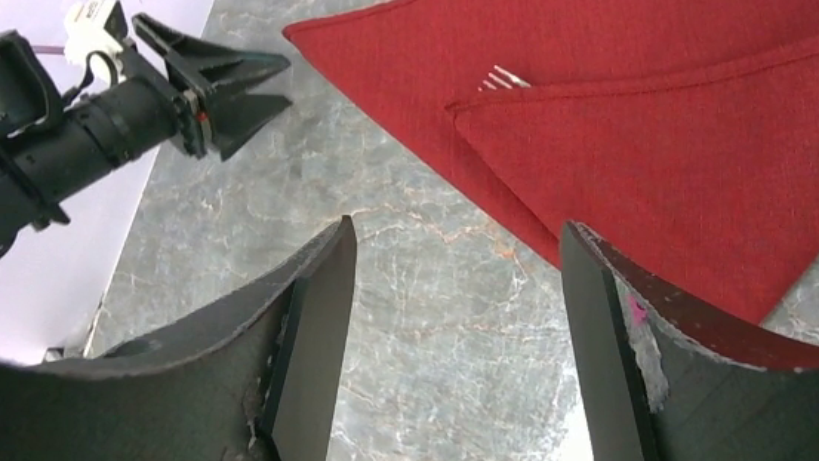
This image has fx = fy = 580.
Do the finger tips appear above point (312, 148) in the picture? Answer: No
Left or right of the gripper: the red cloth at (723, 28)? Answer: Right
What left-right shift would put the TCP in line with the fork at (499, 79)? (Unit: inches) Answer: Right 1.1 inches
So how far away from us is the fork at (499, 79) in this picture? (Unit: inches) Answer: 16.3 inches
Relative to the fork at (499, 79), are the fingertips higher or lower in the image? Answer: Lower
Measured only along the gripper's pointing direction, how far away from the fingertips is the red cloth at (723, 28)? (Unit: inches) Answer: 7.5 inches
